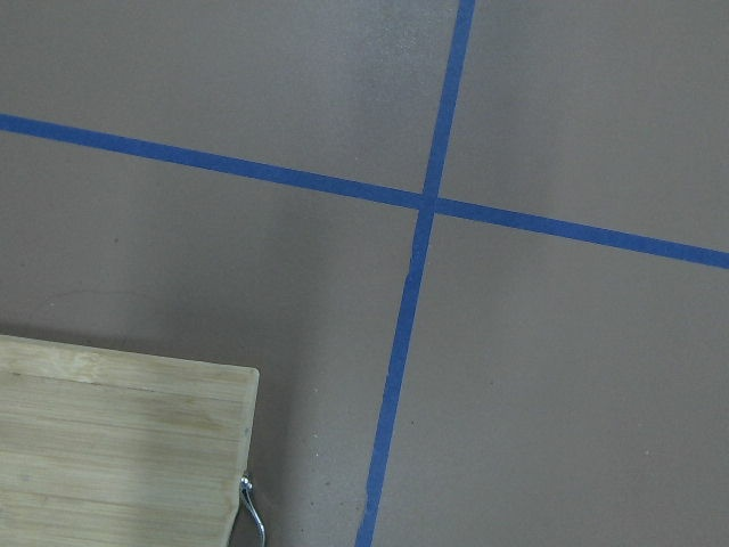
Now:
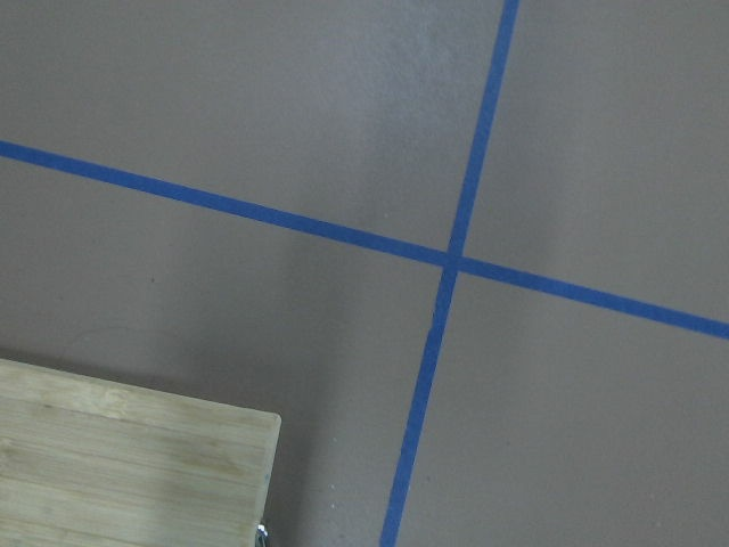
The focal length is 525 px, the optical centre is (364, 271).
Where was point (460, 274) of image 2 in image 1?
[437, 215]
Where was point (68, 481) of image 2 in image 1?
[44, 447]
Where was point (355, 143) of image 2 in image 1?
[321, 83]
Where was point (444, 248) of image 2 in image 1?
[419, 190]
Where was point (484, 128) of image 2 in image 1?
[455, 61]
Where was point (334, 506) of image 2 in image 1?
[318, 458]
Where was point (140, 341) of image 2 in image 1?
[109, 302]
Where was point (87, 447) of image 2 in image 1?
[60, 412]
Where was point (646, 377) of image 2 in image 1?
[630, 312]
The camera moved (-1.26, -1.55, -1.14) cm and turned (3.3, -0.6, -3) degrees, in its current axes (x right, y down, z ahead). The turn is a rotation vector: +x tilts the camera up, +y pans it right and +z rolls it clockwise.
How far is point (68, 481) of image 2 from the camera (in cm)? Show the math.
Same point in image 1: (44, 447)
Lens distortion: small
Without the rotation = (44, 447) rotated by (-3.3, 0.6, 3) degrees = (35, 463)
Parallax in x = 35 - 68 = -33 px
Pixels from centre = 35 - 364 = -329 px
Depth = (focal length * move right - pixels from centre * move ahead) / parallax = (525 * (-1.26) - (-329) * (-1.14)) / (-33) = (-661.5 - 375.06) / (-33) = -1036.56 / (-33) = 31.4 cm
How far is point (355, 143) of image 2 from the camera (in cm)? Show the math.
Same point in image 1: (321, 83)
Lens distortion: small
Without the rotation = (321, 83) rotated by (-3.3, 0.6, 3) degrees = (336, 115)
Parallax in y = 115 - 143 = -28 px
Pixels from centre = 115 - 271 = -156 px
Depth = (focal length * move down - pixels from centre * move ahead) / parallax = (525 * (-1.55) - (-156) * (-1.14)) / (-28) = (-813.75 - 177.84) / (-28) = -991.59 / (-28) = 35.4 cm
